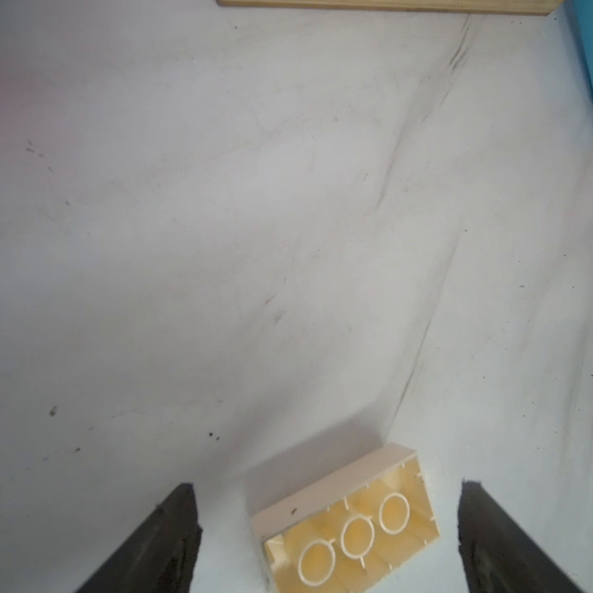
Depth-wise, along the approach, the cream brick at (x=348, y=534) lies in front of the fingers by 0.5 in.
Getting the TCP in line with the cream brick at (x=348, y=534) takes 0.3 in right and 1.3 in down.
